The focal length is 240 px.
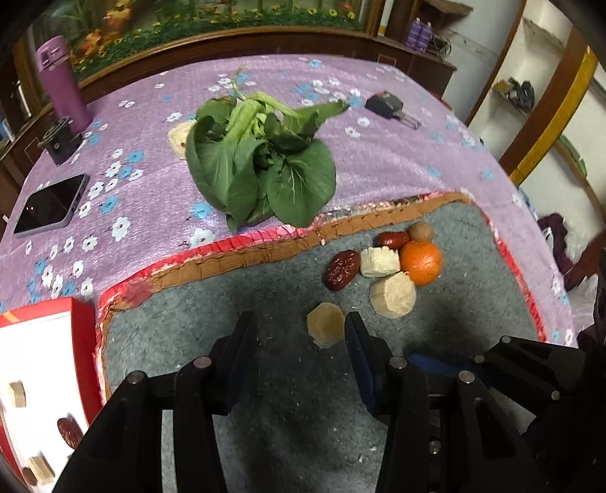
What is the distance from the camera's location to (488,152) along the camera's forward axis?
29.8 cm

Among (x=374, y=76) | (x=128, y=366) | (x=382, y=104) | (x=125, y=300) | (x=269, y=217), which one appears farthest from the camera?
(x=374, y=76)

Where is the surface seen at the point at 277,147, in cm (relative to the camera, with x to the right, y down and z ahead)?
(-1.9, -7.7, 17.1)

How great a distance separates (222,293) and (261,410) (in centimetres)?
7.8

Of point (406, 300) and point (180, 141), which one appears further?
point (180, 141)

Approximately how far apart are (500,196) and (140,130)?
517 millimetres

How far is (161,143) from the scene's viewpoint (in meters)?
0.231

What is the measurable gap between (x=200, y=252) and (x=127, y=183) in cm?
14.3

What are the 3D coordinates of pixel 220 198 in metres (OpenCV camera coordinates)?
(-0.052, -0.030, 0.142)

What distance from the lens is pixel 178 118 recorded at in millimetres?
260

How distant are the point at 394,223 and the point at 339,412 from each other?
0.486ft

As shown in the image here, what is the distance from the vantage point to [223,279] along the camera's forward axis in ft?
0.492

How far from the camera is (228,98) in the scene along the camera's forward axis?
0.849ft

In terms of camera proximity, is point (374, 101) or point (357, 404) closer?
point (357, 404)

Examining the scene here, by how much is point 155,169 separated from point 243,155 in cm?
14.0

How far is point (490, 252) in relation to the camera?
19.2 cm

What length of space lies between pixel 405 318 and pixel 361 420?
0.079 metres

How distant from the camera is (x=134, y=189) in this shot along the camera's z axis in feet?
0.636

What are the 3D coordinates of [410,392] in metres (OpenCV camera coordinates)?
(0.034, 0.045, 0.059)

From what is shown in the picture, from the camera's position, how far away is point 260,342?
5.42 inches

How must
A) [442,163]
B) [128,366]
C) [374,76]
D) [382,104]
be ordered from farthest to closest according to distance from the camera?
[374,76] → [382,104] → [442,163] → [128,366]

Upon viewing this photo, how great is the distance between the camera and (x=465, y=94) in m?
0.993

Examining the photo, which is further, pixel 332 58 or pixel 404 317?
pixel 332 58
